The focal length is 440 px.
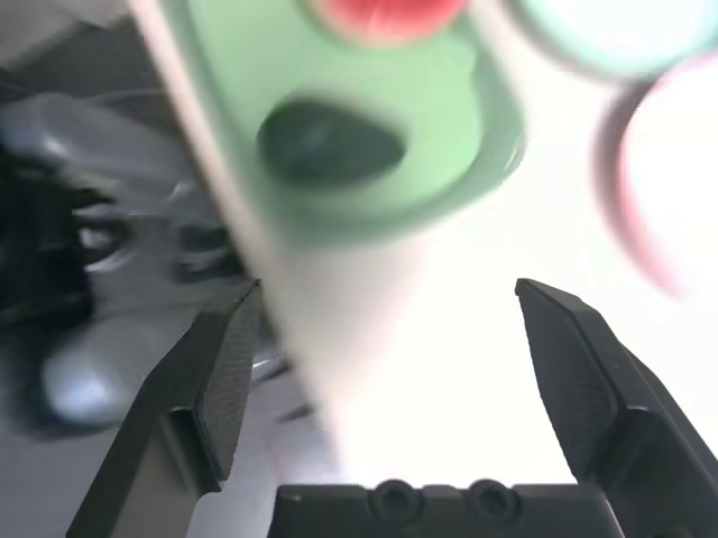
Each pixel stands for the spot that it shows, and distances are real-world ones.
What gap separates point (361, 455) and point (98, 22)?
5.011 feet

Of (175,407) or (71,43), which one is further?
(71,43)

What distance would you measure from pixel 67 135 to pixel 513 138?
0.40 meters

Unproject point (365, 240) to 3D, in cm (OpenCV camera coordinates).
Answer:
(0.8, -1.8, 28.4)

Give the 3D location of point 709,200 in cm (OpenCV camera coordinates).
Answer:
(24.0, -4.6, 29.4)

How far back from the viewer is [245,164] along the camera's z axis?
0.963ft

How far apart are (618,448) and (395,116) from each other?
0.27 metres

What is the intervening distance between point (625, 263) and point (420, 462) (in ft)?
0.60

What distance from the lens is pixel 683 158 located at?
0.986 feet

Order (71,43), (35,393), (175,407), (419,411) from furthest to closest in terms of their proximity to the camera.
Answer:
1. (71,43)
2. (35,393)
3. (419,411)
4. (175,407)

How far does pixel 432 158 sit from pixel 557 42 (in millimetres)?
141

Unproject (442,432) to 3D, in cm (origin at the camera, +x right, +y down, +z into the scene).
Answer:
(5.2, 9.6, 25.8)

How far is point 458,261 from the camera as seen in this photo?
283mm

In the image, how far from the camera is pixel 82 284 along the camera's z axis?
390 mm

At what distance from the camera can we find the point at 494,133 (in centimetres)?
30.6

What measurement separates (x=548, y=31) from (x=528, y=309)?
0.30 metres

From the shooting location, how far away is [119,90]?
4.089 ft

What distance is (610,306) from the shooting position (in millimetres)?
280

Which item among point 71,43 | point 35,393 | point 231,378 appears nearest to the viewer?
point 231,378

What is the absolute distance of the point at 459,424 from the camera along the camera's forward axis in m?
0.26

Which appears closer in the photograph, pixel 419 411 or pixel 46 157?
pixel 419 411

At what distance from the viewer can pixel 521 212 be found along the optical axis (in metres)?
0.29
